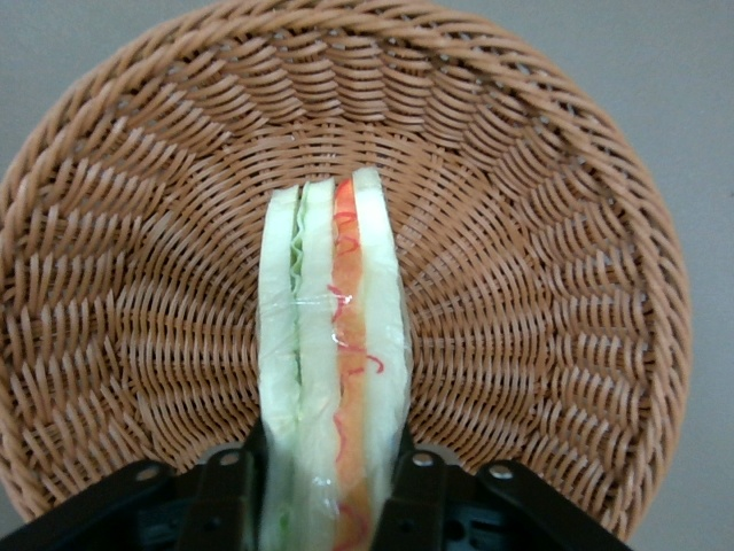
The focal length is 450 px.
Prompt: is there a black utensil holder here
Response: no

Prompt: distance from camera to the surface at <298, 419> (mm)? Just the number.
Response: 133

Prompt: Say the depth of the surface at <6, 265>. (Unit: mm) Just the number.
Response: 177

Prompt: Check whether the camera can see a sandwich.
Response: yes

